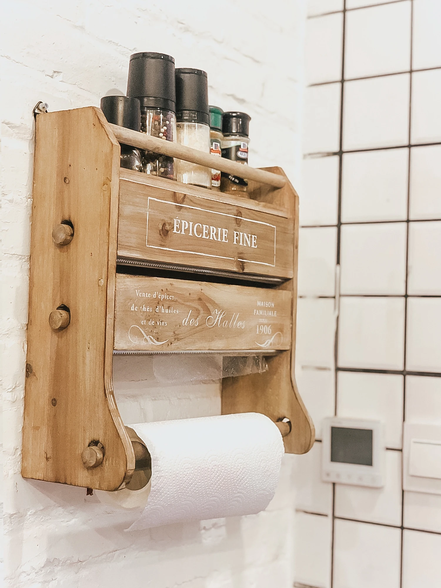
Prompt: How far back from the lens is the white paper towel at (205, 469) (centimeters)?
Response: 127.0 centimeters

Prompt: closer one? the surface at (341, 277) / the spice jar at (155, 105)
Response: the spice jar at (155, 105)

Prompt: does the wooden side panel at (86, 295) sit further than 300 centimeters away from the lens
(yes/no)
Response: no

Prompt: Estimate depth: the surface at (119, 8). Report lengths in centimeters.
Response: 136.8 centimeters

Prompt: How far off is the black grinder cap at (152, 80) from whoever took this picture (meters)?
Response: 1.276 meters

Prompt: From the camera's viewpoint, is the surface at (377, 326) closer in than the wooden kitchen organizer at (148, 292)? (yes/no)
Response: no

